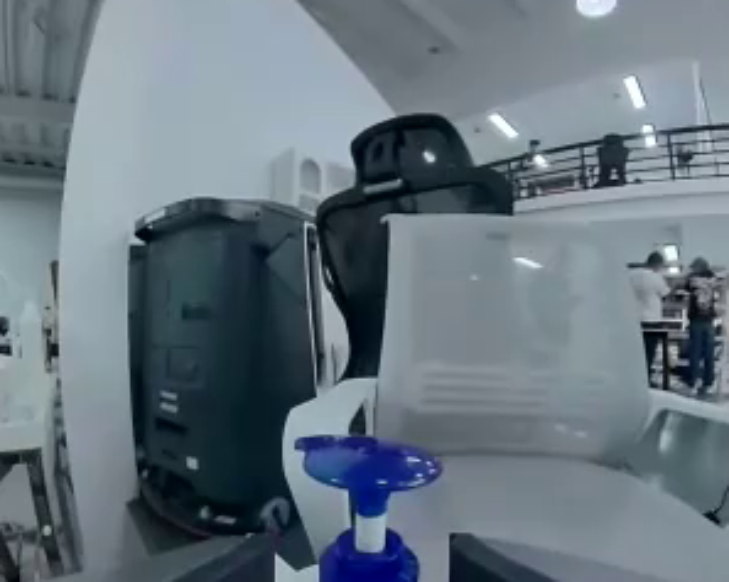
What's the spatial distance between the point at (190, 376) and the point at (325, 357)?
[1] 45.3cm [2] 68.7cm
1
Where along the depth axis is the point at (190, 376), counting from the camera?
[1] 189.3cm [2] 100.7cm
2
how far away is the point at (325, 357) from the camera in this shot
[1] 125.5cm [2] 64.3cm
1
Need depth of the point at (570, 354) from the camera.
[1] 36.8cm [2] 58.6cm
2
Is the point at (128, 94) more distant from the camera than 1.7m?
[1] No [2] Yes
1
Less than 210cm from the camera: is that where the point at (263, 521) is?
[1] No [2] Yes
2
